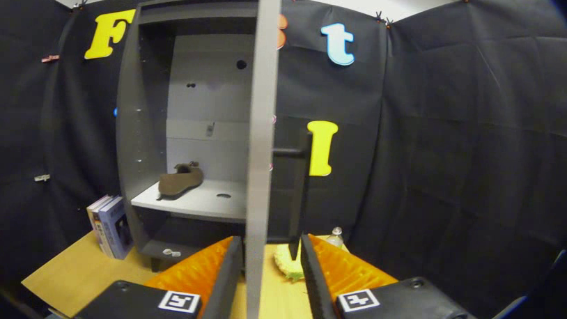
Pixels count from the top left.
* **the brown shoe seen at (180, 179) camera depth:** 596 mm
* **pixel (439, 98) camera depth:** 825 mm
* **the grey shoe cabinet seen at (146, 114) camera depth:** 572 mm
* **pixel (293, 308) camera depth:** 549 mm
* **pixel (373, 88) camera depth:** 1040 mm
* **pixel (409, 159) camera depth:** 988 mm
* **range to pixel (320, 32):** 934 mm
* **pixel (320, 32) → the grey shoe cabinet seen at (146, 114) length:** 884 mm
